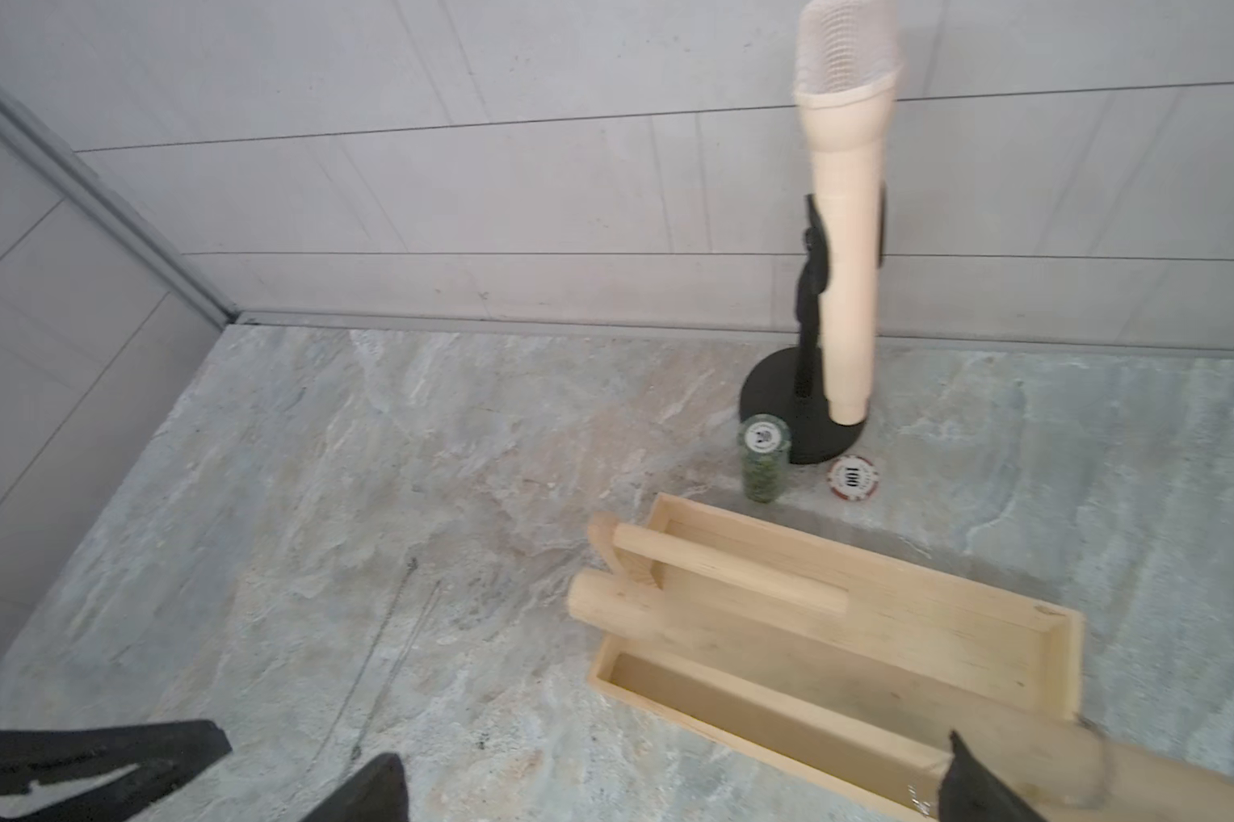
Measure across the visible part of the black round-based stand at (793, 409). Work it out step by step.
Actual span ~ 11.1 cm
Edges: (762, 359), (826, 460)
Span in the image = sqrt((826 - 762)**2 + (460 - 359)**2) = 120 px
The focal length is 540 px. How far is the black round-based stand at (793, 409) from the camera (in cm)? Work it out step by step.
Distance = focal length * actual span / span in the image = 540 * 11.1 / 120 = 50.0 cm
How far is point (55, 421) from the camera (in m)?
0.600
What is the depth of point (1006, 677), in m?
0.374
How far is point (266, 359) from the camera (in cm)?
67.2
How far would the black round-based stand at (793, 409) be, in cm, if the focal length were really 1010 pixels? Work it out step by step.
Distance = focal length * actual span / span in the image = 1010 * 11.1 / 120 = 93.4 cm
